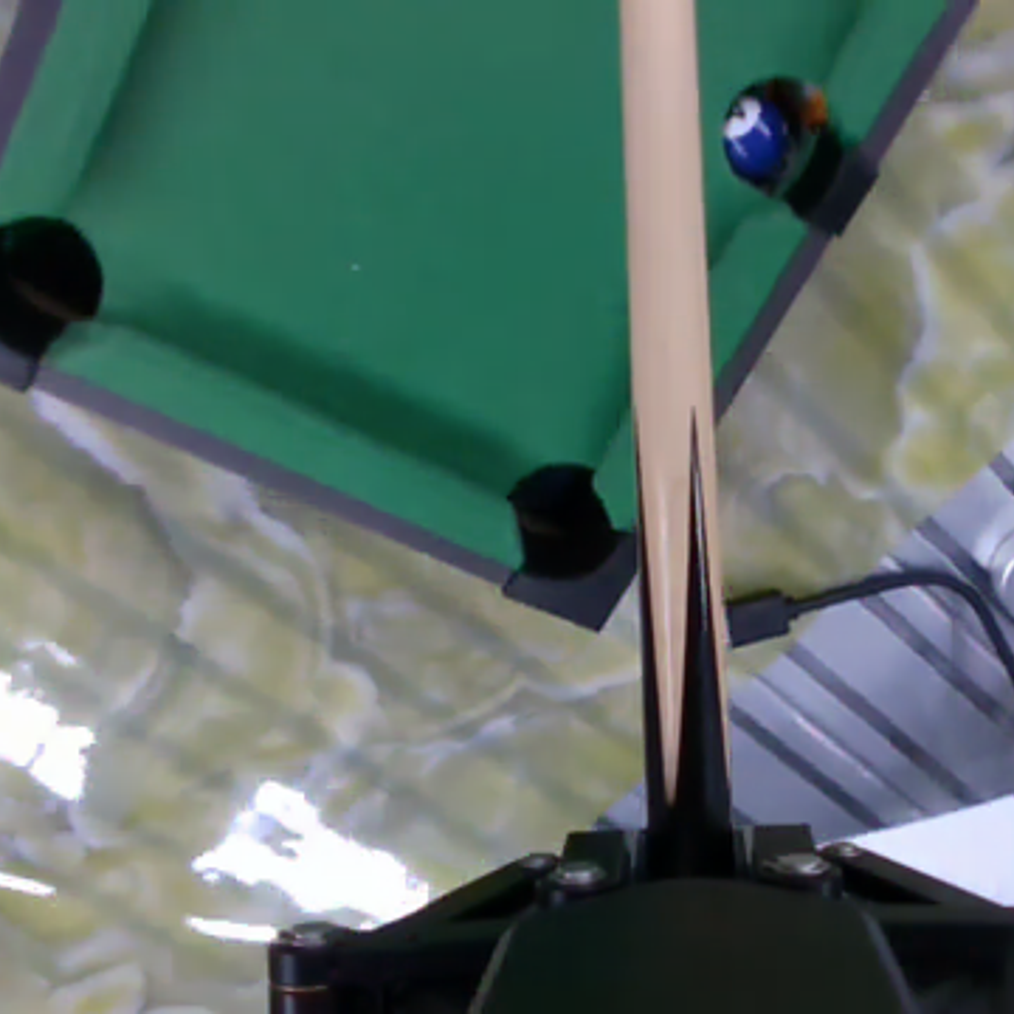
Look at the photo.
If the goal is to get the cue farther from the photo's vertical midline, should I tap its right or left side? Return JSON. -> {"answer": "left"}
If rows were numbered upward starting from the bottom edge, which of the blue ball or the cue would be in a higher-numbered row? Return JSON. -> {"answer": "the blue ball"}
